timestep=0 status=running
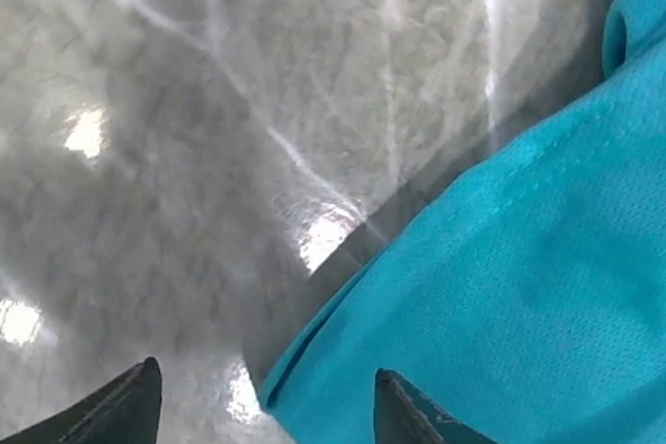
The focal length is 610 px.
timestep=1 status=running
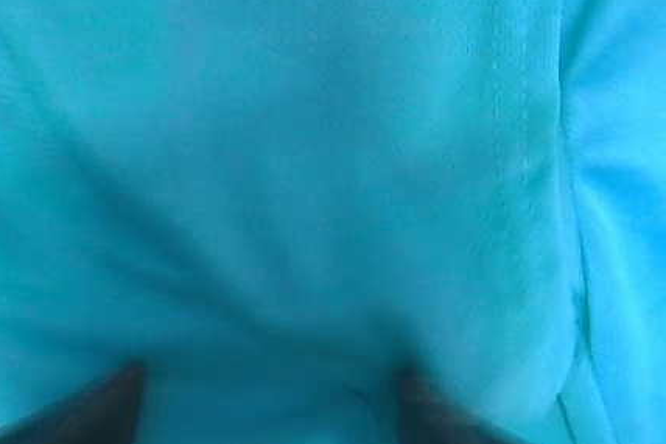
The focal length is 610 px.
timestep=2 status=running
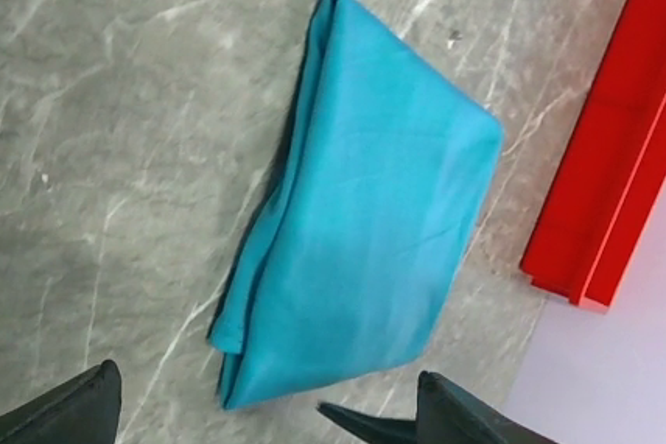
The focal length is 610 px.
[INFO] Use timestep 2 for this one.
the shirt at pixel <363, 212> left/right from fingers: Right: 4.4 cm.
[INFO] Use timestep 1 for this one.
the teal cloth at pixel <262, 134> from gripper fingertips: 5.8 cm.
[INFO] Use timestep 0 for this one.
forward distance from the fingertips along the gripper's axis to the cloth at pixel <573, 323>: 1.6 cm.
